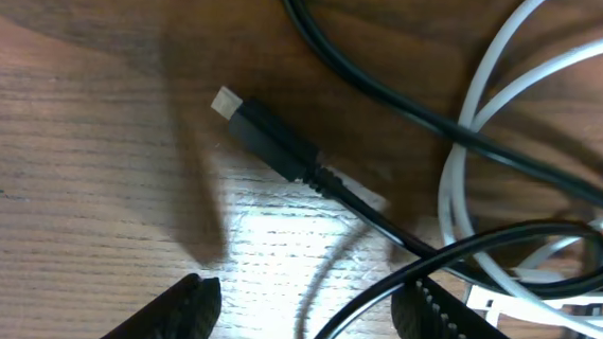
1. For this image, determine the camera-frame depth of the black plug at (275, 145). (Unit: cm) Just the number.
8.1
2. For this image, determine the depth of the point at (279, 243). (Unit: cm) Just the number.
10.1
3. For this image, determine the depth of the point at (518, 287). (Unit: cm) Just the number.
8.7
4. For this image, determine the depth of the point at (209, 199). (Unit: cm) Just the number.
9.6
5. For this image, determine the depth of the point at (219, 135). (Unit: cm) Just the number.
8.9
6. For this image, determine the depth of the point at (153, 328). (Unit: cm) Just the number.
6.4
